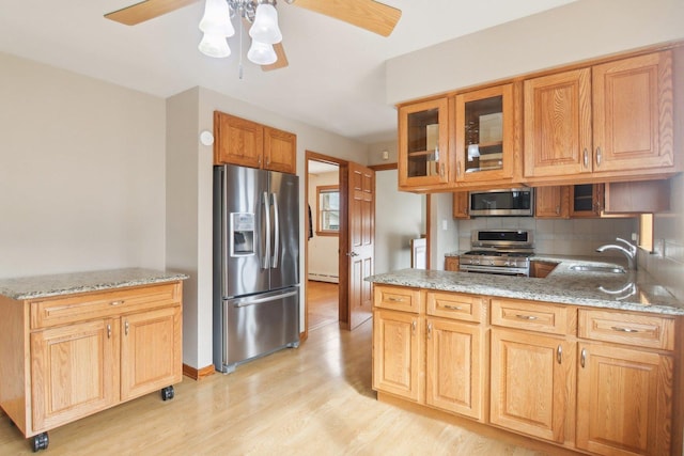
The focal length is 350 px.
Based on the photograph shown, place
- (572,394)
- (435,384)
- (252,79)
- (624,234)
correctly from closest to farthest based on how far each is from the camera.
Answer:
(572,394)
(435,384)
(252,79)
(624,234)

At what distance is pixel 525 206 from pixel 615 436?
286cm

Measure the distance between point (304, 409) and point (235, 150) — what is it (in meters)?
2.17

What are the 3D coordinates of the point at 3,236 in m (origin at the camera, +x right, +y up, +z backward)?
(-2.24, -0.06, -2.29)

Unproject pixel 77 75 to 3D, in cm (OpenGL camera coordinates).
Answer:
(-199, 115, -260)

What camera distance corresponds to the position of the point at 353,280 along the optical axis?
426 cm

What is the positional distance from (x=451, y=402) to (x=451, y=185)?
1.37m

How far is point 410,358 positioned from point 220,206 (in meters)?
1.91

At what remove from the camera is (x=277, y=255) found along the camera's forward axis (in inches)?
129

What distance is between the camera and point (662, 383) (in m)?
1.58

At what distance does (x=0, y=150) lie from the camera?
2.28 m

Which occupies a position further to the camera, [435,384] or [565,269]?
[565,269]

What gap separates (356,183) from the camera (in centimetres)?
428

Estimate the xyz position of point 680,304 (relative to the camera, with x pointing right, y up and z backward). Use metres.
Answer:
(1.53, -0.35, -1.57)

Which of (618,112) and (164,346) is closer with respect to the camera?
(618,112)

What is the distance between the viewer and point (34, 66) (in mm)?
2402

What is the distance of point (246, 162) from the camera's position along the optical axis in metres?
3.16

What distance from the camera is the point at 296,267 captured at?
3.52 meters

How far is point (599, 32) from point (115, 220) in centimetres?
348

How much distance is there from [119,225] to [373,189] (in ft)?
9.76

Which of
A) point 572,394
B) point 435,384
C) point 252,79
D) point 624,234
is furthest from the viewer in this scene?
point 624,234

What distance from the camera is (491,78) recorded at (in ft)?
6.82

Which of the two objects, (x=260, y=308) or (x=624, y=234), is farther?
(x=624, y=234)
